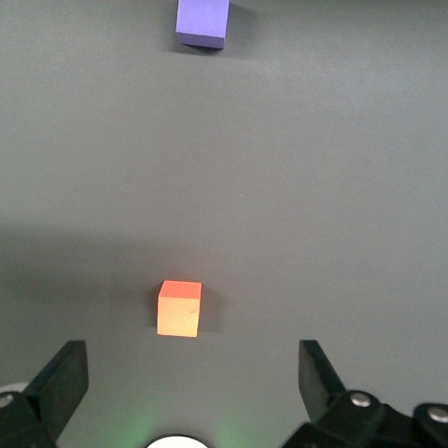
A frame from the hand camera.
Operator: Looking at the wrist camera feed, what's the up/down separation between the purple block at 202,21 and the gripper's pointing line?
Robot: 0.276 m up.
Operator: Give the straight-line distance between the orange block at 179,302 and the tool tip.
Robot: 0.370 m.
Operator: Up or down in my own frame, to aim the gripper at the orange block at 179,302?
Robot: Down.
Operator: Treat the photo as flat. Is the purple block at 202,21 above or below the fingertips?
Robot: Above.
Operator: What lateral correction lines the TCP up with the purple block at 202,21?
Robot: 0.004 m right.
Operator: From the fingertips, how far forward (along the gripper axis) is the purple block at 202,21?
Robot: 0.309 m.
